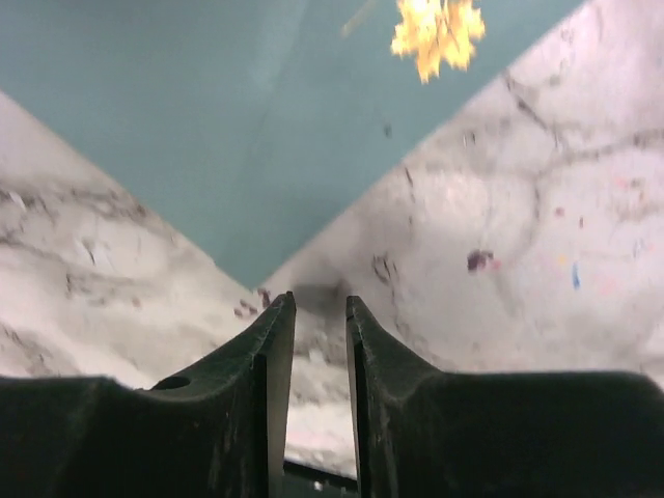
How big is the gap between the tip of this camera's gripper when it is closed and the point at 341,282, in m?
0.012

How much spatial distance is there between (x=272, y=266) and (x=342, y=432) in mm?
98

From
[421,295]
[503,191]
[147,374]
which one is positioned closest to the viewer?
[503,191]

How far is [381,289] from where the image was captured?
15.4 cm

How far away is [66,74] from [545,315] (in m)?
0.183

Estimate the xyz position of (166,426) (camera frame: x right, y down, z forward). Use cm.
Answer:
(-2.0, 2.0, 4.7)

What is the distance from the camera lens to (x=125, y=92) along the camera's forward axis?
12.2 centimetres

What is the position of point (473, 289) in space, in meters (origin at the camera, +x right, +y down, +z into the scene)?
(0.052, 0.014, 0.152)

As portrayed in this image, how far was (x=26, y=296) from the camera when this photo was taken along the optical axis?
165 mm

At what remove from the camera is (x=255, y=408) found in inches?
3.30

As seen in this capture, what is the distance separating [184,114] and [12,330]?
0.131 meters

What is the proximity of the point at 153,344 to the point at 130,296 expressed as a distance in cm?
2.6

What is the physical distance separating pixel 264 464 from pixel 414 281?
0.084 m

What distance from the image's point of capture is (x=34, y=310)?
168 mm

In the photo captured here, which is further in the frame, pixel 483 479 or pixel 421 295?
pixel 421 295

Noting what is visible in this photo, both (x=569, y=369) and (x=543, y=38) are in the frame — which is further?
(x=569, y=369)

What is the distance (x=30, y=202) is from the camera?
14.3 centimetres

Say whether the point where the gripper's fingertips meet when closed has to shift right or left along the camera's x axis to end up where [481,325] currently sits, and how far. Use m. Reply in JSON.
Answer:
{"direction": "right", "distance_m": 0.064}

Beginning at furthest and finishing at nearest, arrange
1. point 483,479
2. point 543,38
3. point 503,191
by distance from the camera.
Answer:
point 503,191 → point 543,38 → point 483,479

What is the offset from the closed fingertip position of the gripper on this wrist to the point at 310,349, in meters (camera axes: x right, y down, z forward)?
(-0.004, 0.021, 0.021)

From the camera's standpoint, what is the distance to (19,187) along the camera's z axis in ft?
0.461

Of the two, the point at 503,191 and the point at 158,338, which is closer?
the point at 503,191

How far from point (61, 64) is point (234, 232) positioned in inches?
2.81

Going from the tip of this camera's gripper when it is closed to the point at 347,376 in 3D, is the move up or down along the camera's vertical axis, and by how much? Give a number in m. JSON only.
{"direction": "down", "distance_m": 0.035}

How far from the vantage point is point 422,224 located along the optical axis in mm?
140

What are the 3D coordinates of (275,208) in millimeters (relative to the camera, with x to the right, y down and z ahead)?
(-20, -15, 138)

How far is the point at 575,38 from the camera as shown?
11.0 centimetres
